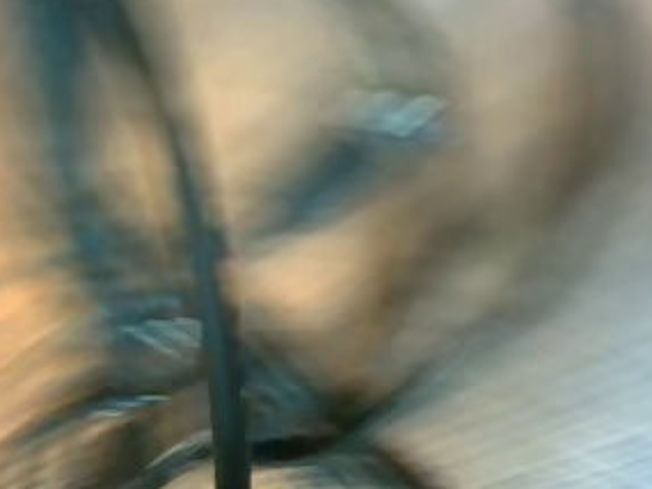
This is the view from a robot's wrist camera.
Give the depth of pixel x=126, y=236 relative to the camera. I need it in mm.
Its depth is about 171 mm.
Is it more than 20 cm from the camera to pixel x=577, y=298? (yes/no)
no
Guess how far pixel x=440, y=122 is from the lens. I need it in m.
About 0.145 m from the camera.
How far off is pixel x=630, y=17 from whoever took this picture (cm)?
Estimated at 13.2 cm.
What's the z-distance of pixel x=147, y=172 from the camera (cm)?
Pixel x=147, y=172 sits about 16.4 cm away.
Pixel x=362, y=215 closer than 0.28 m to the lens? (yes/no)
yes
